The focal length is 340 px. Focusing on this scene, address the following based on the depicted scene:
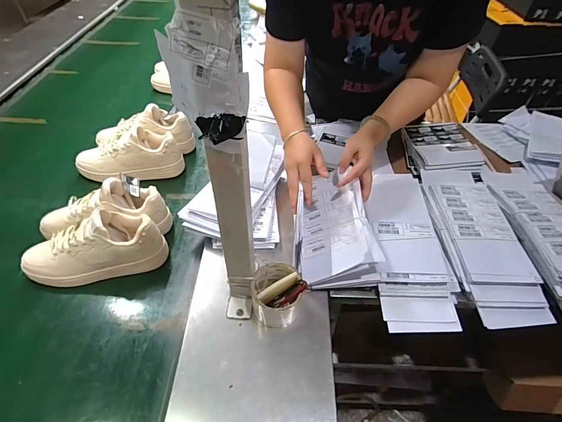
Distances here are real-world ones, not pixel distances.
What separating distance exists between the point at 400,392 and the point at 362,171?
0.785 metres

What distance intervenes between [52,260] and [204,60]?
0.513 meters

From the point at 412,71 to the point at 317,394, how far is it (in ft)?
2.121

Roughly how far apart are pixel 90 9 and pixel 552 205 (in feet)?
6.403

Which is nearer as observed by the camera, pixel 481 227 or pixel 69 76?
pixel 481 227

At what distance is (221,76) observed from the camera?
293mm

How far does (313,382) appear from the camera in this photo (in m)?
0.496

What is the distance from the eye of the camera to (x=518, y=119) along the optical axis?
987 millimetres

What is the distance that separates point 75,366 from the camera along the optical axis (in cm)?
53.1

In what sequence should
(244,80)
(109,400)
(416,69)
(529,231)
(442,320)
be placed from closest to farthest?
1. (244,80)
2. (109,400)
3. (442,320)
4. (529,231)
5. (416,69)

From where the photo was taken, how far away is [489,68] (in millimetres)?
1331

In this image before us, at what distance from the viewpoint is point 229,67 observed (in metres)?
0.288

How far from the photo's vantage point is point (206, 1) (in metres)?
0.255

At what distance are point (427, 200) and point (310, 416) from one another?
0.491 meters

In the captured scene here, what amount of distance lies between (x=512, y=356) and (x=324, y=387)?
56.6 centimetres

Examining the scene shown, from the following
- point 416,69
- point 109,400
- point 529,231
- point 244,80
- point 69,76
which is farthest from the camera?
point 69,76

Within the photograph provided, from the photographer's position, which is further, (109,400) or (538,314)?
(538,314)

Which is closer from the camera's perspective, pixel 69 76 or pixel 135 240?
pixel 135 240

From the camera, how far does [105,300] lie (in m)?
0.604

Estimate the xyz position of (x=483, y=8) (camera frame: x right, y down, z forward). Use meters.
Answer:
(0.367, -0.368, 0.610)

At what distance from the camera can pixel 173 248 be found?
2.258ft

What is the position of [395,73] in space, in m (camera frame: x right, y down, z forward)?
(0.254, -0.304, 0.743)

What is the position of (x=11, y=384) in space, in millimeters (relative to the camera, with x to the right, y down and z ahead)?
(-404, 260, 504)
